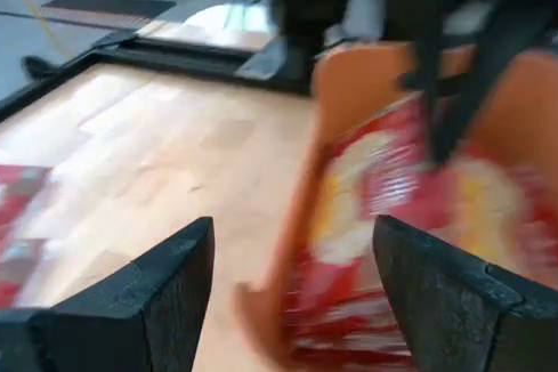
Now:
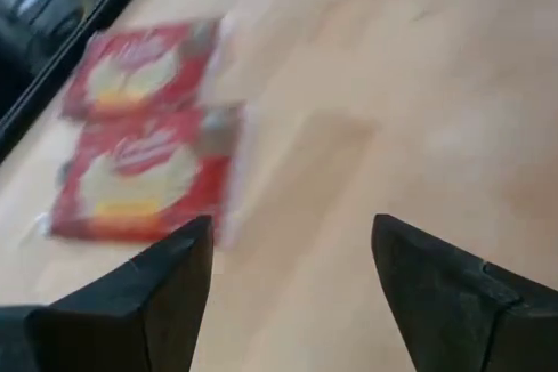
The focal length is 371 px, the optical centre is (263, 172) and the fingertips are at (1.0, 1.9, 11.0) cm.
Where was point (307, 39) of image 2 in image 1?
[115, 194]
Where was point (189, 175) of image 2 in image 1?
out of view
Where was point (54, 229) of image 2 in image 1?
out of view
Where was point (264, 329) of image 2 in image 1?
out of view
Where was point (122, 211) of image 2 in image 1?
out of view
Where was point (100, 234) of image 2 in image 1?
out of view
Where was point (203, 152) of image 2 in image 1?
out of view
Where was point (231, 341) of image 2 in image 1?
out of view
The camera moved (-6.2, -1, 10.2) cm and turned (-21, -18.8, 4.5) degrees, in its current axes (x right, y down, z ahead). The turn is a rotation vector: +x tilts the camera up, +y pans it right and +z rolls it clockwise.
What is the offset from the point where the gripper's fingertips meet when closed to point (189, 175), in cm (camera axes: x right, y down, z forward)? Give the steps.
Match in image 1: out of view, so can't triangulate
Depth ≈ 25.7 cm
Right of the camera = (x - centre x) * depth / focal length = (189 - 263) * 25.7 / 371 = -5.1 cm
Down from the camera = (y - centre y) * depth / focal length = (175 - 172) * 25.7 / 371 = 0.2 cm
From the fingertips = (right, down, depth) - fingertips = (-5.1, 0.2, 25.7) - (1.0, 1.9, 11.0) = (-6.1, -1.7, 14.7) cm
Between the fingers? no
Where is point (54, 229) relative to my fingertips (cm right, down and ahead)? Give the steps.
Match in image 1: out of view, so can't triangulate
Depth ≈ 29.9 cm
Right of the camera ≈ -17.0 cm
Down from the camera ≈ 4.7 cm
From the fingertips = (right, down, depth) - fingertips = (-17.0, 4.7, 29.9) - (1.0, 1.9, 11.0) = (-18.0, 2.8, 18.9) cm
Between the fingers? no
